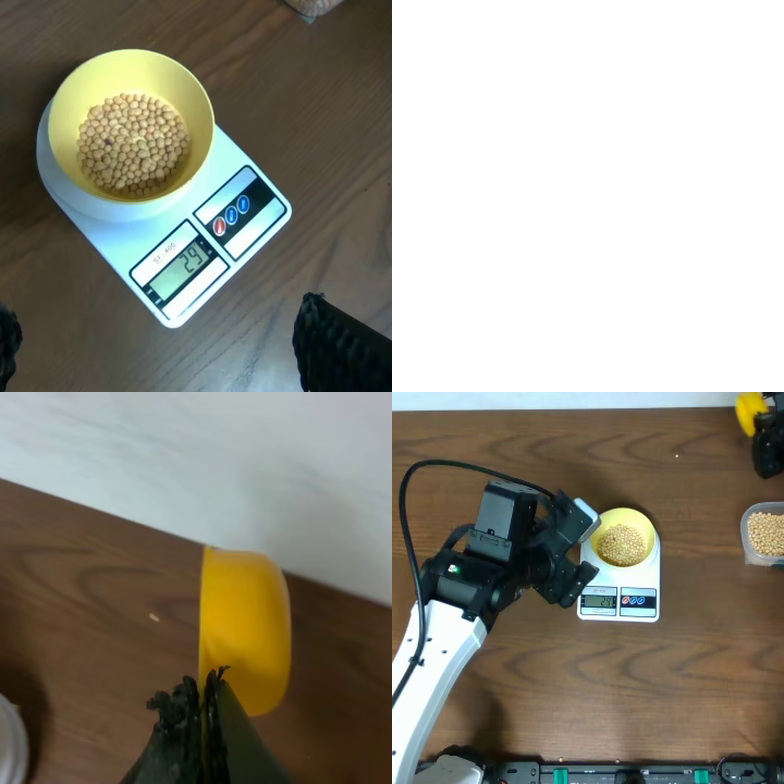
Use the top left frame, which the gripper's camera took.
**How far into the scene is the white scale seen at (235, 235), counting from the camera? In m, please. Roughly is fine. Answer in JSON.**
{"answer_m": 0.31}

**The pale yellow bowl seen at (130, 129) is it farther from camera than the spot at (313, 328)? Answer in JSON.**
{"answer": true}

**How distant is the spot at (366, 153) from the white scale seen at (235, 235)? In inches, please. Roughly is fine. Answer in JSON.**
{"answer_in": 6}

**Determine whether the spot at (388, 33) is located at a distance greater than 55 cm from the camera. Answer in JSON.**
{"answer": false}

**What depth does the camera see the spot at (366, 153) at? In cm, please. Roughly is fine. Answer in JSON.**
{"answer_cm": 36}

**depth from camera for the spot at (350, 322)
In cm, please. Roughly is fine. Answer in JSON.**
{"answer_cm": 8}

